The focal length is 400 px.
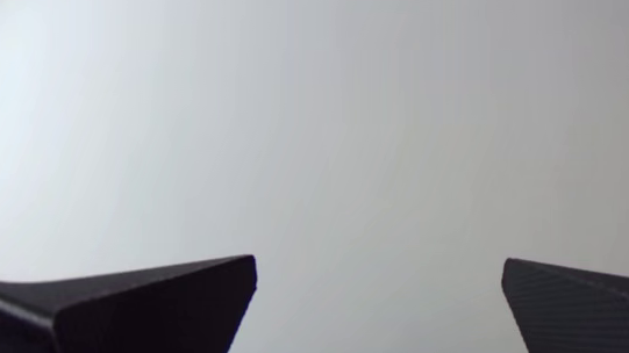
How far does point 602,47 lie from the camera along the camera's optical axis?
0.524m

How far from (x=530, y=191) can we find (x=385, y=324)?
1.000ft

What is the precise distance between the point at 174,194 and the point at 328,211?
26.5 centimetres

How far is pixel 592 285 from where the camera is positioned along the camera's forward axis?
59 mm

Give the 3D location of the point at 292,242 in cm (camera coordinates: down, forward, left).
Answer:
(10.1, 61.1, 3.5)

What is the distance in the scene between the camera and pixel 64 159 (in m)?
0.707

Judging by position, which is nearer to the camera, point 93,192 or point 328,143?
point 328,143

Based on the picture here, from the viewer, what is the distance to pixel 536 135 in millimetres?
547

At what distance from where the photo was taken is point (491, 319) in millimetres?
545

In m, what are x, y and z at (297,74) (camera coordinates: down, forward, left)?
(-0.159, 0.617, 0.030)

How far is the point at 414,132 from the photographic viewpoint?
0.583 meters

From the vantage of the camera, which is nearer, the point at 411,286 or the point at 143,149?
the point at 411,286

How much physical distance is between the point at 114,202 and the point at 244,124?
0.296 metres

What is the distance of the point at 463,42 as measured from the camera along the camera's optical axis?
571 millimetres

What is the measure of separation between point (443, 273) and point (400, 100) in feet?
0.889

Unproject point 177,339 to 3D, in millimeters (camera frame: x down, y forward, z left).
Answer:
(32, 72, 28)

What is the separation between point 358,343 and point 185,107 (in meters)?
0.477

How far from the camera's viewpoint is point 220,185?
636 millimetres

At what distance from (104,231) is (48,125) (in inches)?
10.94

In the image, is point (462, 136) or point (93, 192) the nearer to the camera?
point (462, 136)

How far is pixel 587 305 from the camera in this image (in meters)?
0.060
